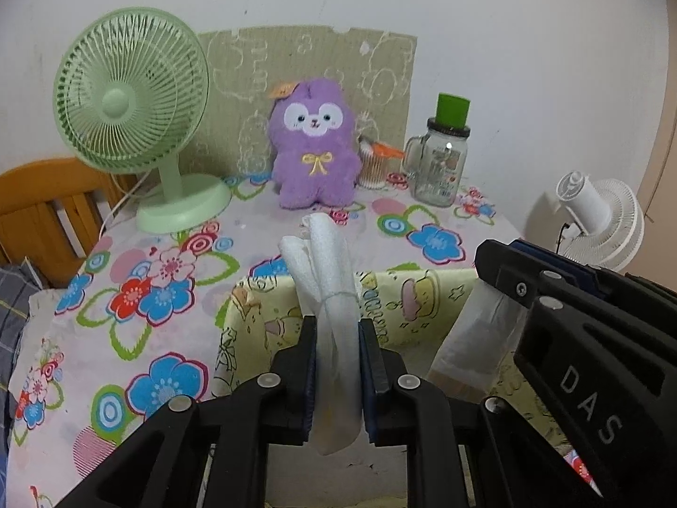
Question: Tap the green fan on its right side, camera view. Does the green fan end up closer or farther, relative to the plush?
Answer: farther

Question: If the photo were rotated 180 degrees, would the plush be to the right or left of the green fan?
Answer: left

